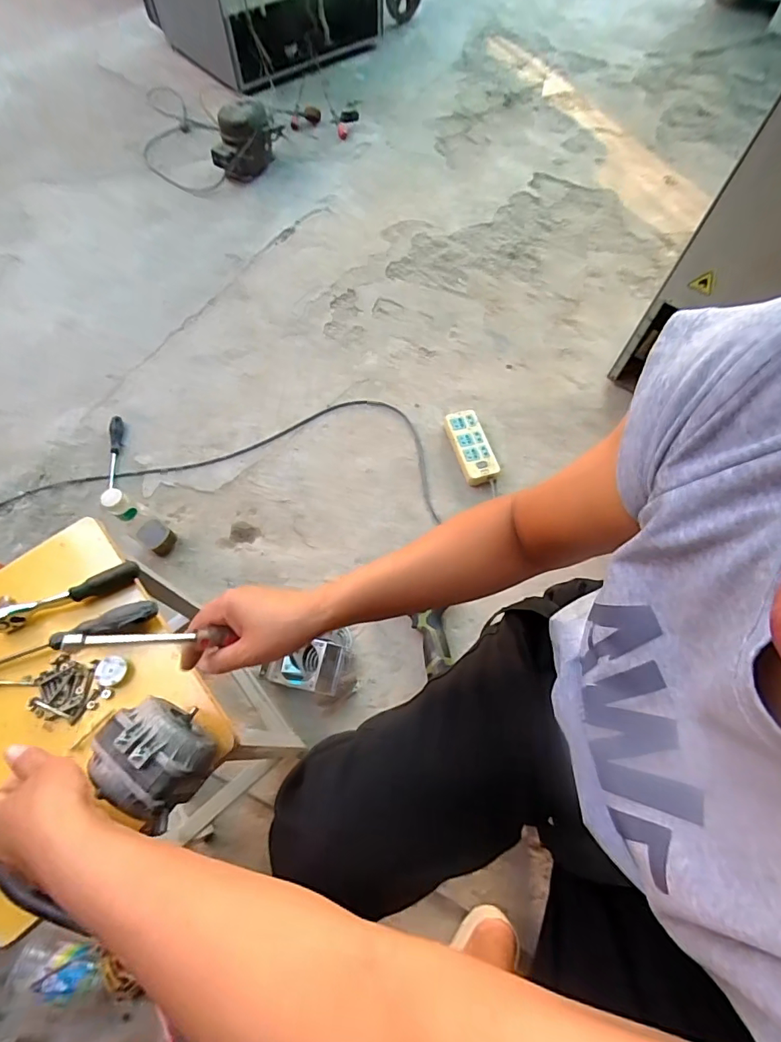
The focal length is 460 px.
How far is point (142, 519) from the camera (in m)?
0.89
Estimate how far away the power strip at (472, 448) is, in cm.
110.0
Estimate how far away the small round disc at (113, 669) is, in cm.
46.3
